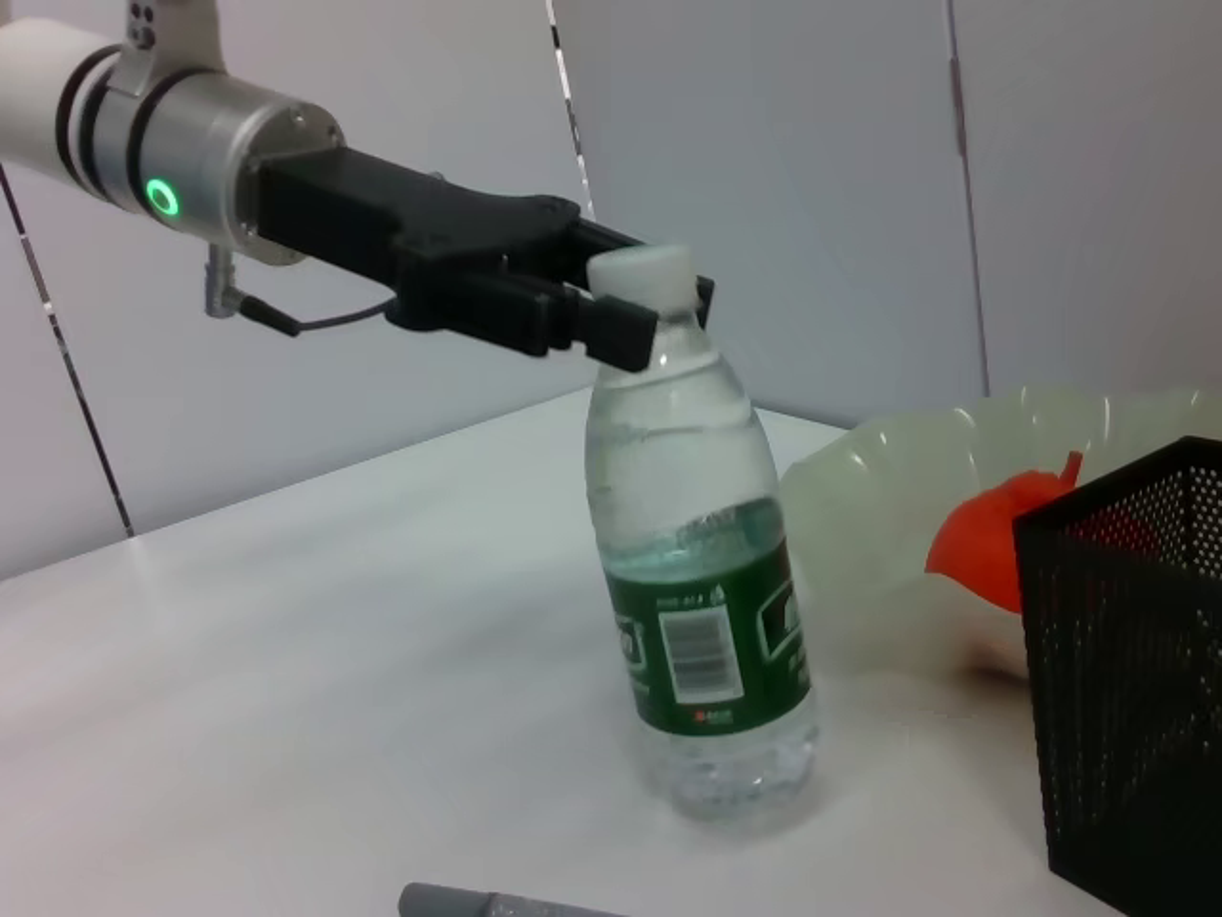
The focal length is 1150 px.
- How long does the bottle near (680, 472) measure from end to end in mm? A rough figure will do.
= 185
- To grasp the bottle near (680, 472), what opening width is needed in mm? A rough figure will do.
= 56
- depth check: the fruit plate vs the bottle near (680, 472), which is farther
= fruit plate
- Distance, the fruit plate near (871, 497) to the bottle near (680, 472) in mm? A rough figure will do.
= 211
